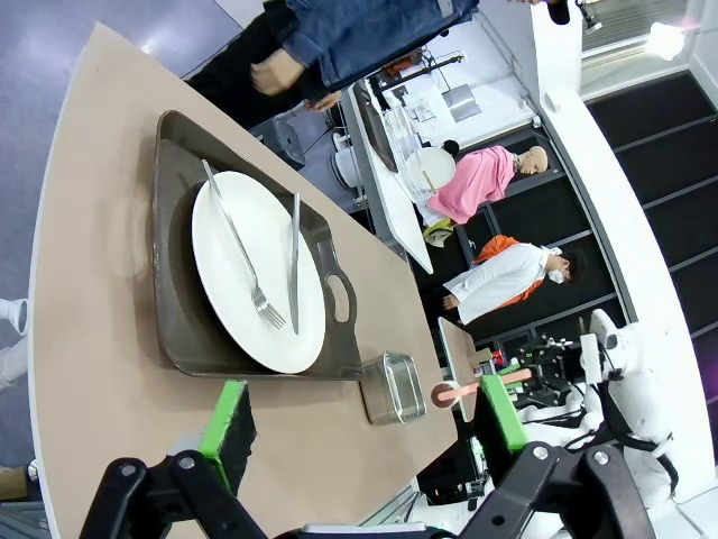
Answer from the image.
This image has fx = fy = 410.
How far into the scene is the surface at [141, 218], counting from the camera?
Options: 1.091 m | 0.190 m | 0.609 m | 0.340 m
0.340 m

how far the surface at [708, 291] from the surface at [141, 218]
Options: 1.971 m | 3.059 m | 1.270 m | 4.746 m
4.746 m

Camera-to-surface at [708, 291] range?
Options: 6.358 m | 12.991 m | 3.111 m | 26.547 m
3.111 m

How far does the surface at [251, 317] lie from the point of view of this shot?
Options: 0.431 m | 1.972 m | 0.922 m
0.431 m

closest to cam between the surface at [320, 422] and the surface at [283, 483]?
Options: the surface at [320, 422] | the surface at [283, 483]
the surface at [283, 483]

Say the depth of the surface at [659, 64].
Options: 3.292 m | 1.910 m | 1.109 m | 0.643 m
3.292 m

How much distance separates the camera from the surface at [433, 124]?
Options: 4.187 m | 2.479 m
4.187 m

